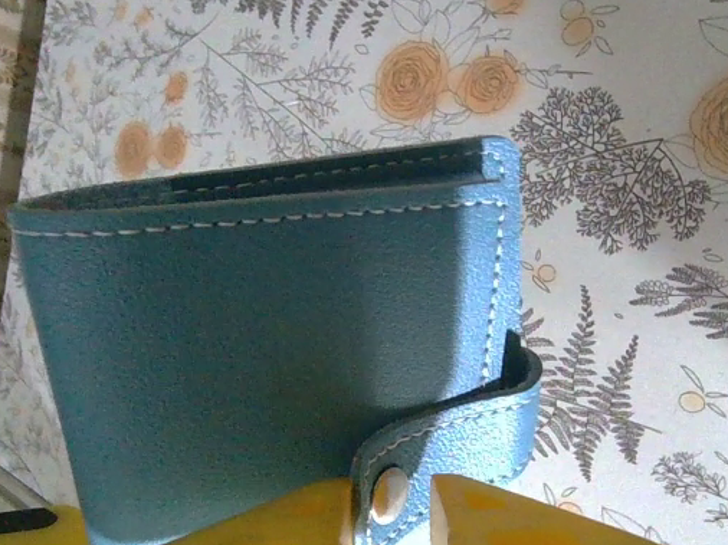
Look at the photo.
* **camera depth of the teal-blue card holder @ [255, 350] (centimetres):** 8
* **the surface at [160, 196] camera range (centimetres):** 9
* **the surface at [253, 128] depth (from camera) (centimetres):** 33
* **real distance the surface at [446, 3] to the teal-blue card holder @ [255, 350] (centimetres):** 24
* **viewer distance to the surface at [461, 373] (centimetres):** 10
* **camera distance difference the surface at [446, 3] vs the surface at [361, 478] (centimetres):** 18
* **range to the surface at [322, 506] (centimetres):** 8
